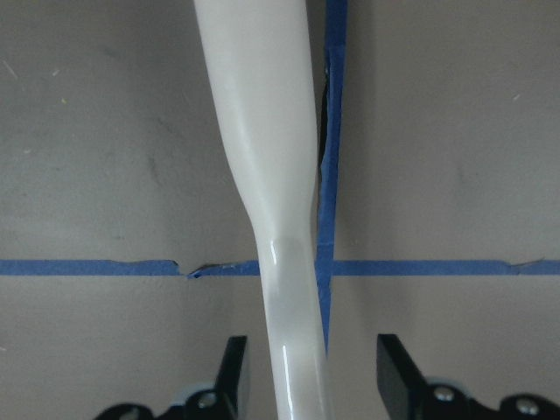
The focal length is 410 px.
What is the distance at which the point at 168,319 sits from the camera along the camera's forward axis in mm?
245

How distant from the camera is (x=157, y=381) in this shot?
26.1cm

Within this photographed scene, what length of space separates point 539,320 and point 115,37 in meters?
0.287

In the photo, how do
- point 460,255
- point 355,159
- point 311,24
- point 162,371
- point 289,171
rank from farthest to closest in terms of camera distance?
point 162,371, point 460,255, point 355,159, point 311,24, point 289,171

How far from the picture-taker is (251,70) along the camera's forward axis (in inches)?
5.87

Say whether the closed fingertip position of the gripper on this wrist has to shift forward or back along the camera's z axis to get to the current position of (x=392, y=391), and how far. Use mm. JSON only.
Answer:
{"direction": "back", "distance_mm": 24}

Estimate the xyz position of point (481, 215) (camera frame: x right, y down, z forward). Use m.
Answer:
(0.111, 0.002, 0.225)

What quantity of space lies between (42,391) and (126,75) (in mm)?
210

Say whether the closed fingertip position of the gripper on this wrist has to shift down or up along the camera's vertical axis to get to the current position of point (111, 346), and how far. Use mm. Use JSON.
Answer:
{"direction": "down", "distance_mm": 26}

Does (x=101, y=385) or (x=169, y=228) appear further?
(x=101, y=385)

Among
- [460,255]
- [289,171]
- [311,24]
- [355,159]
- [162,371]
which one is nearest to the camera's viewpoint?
[289,171]

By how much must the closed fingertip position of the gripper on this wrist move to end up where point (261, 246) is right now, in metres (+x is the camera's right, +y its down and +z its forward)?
(-0.021, -0.043, 0.011)

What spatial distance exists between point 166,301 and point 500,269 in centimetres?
19.7

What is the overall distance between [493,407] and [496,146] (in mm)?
180

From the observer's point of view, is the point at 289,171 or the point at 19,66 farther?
the point at 19,66

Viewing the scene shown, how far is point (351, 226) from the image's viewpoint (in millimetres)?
225

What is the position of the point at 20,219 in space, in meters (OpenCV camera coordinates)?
(-0.142, 0.004, 0.221)

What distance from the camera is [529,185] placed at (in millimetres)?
219

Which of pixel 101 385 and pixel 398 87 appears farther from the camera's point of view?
pixel 101 385

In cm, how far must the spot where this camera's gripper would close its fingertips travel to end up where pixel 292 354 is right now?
0.9

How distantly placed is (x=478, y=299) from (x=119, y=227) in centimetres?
21.3

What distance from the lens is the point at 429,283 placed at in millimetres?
239

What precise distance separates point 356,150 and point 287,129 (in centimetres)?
6.5

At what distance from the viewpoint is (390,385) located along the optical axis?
0.139 metres

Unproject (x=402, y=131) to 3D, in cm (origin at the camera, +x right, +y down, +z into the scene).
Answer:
(6.2, -4.1, 20.7)

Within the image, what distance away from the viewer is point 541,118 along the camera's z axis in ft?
0.678

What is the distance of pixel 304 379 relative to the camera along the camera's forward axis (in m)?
0.166
